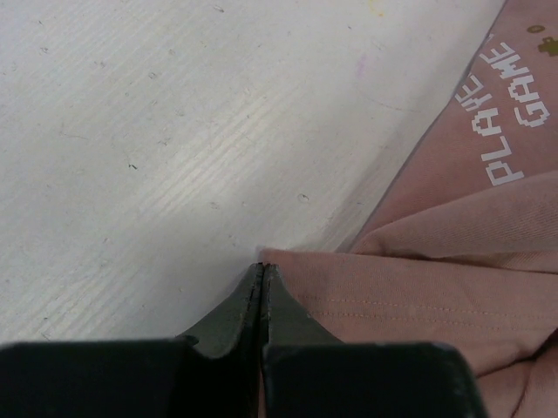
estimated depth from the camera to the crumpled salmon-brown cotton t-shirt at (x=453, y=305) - 138 mm
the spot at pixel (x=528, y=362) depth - 140 mm
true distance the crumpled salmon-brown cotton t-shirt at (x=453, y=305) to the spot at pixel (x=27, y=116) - 186 mm
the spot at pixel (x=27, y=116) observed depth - 131 mm
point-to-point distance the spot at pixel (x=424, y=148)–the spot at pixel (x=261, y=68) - 88 mm
